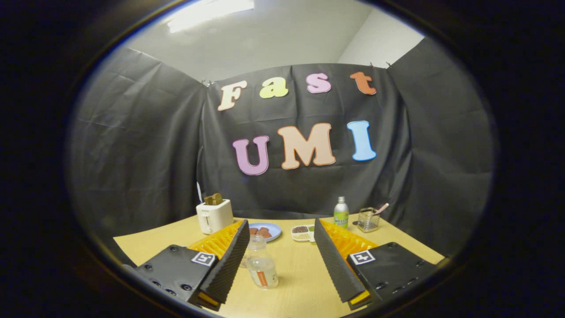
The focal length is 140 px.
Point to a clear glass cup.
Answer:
(367, 219)

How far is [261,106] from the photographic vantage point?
1055 mm

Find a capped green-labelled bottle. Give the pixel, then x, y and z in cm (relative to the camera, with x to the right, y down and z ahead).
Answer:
(341, 213), at (21.1, 21.2, 49.4)

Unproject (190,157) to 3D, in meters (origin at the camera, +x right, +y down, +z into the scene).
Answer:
(-0.787, -0.062, 1.005)

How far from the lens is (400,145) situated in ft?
2.390

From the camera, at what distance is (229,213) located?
667 mm

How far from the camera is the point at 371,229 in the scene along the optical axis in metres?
0.465

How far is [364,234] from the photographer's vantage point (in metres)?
0.465

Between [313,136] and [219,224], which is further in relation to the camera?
[313,136]

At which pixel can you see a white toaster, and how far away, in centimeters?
[214,215], 53.8 centimeters

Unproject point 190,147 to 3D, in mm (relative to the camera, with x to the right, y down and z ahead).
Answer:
(-796, -164, 1010)

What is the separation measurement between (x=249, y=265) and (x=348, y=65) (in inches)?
63.95

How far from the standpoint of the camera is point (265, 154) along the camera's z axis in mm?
989

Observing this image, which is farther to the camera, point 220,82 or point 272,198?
point 220,82

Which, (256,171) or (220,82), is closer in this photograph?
(256,171)

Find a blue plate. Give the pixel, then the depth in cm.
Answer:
(273, 229), 58.4 cm

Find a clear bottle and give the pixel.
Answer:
[261,261]

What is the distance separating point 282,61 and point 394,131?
4.193 ft

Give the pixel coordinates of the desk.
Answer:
[299, 282]

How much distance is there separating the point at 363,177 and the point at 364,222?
400 mm

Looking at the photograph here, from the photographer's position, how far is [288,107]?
3.299 feet

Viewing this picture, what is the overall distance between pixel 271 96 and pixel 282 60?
593mm

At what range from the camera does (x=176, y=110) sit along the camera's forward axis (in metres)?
0.866
